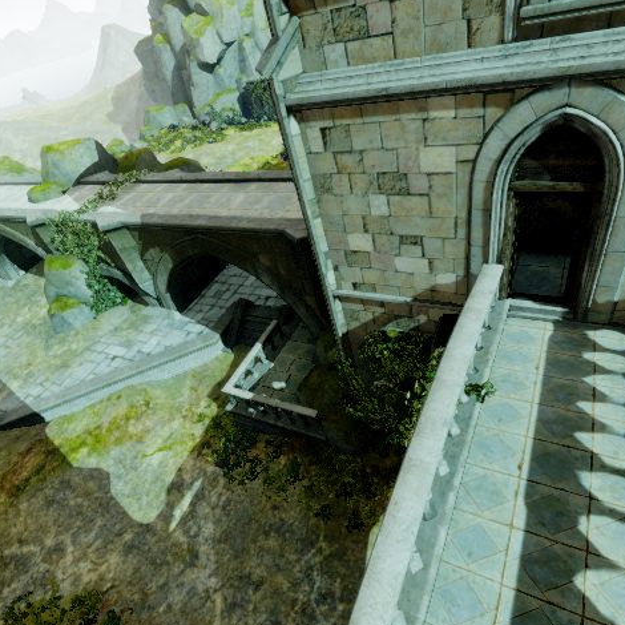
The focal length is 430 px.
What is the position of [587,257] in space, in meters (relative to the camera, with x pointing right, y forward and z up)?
(4.83, 7.50, 0.95)

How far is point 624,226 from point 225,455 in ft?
42.7

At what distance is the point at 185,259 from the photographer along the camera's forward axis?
56.2ft

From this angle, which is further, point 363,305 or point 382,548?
point 363,305

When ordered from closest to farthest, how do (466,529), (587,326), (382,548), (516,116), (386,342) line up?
(382,548)
(466,529)
(516,116)
(587,326)
(386,342)

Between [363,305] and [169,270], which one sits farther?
[169,270]

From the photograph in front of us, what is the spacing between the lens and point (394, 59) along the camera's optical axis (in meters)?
7.11

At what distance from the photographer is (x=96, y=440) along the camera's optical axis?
54.9ft

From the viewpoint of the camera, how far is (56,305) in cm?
2052

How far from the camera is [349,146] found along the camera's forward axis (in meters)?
8.20

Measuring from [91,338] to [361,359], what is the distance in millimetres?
14961

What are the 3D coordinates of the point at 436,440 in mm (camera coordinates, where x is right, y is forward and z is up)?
(1489, 4999, -1542)

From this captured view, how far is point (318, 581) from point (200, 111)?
46.7 metres

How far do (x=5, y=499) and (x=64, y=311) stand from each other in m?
8.52

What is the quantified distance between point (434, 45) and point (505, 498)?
22.2 feet

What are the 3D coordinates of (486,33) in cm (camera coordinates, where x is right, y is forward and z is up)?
(251, 635, 400)

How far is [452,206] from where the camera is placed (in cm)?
805

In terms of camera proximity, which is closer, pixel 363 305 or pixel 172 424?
pixel 363 305

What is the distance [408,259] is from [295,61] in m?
4.33

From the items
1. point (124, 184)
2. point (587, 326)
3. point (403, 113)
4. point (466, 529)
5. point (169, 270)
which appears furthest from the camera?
point (124, 184)

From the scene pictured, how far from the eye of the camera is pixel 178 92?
50797 millimetres

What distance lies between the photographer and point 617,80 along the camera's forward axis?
5843mm

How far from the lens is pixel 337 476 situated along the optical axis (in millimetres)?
12722
